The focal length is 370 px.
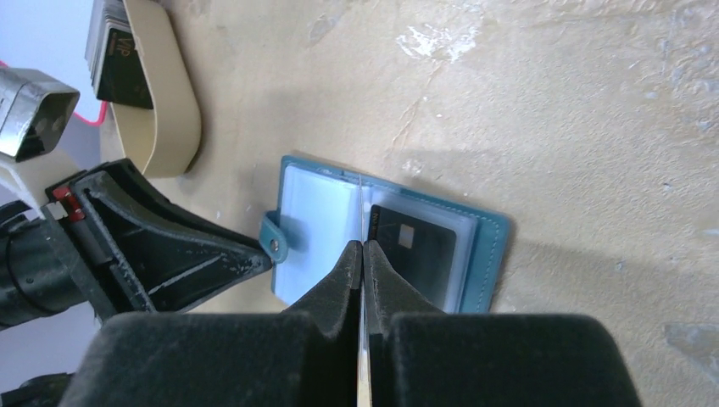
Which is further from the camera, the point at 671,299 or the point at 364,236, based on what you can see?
the point at 364,236

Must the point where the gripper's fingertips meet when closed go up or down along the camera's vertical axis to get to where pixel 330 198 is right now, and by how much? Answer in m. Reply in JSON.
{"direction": "up", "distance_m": 0.022}

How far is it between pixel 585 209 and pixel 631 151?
2.5 cm

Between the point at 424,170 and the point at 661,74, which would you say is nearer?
the point at 661,74

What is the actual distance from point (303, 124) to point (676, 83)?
19.4 centimetres

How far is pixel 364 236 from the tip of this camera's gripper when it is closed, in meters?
0.06

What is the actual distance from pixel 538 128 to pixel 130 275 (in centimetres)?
23.7

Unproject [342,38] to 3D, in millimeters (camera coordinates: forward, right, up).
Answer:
(218, -15, 102)

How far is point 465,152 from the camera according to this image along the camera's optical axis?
17.2 centimetres

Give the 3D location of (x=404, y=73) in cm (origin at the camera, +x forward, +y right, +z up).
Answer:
(19.1, 2.0, 7.1)

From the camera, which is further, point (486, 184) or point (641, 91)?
point (486, 184)

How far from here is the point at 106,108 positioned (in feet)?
1.63

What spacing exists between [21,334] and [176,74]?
0.59m

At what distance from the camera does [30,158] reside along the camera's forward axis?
0.661 ft

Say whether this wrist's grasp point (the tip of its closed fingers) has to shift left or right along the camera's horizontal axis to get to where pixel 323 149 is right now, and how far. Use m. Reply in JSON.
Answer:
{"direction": "left", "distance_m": 0.026}

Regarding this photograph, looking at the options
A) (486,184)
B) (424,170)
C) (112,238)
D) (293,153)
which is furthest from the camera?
(293,153)

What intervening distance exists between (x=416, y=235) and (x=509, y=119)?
0.07 m

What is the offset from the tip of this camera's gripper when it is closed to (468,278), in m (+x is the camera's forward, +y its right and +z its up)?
(0.017, 0.048, -0.016)

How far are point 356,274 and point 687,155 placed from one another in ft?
0.38

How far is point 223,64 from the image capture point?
0.31 metres

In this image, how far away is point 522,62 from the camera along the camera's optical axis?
0.15 m

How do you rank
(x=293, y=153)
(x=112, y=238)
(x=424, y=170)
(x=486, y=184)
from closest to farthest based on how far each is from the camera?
(x=486, y=184) → (x=424, y=170) → (x=112, y=238) → (x=293, y=153)

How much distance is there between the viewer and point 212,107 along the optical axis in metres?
0.33

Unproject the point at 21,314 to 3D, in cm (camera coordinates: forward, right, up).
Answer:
(21.6, -20.4, -6.2)

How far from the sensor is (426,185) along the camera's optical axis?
18.8cm

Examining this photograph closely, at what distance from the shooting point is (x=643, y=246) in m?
0.13

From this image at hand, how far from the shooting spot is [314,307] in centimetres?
8.1
